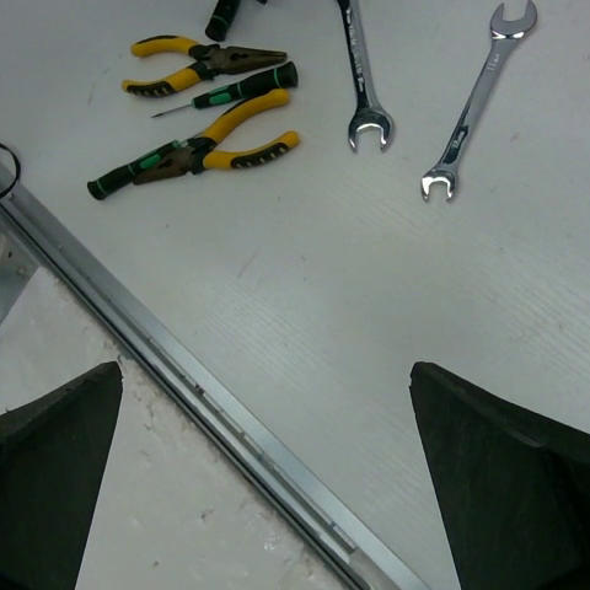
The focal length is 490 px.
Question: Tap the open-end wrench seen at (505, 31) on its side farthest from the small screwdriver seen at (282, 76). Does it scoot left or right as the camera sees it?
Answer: left

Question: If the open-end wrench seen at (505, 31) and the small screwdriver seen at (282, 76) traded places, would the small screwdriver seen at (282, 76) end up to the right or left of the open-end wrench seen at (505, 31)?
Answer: right

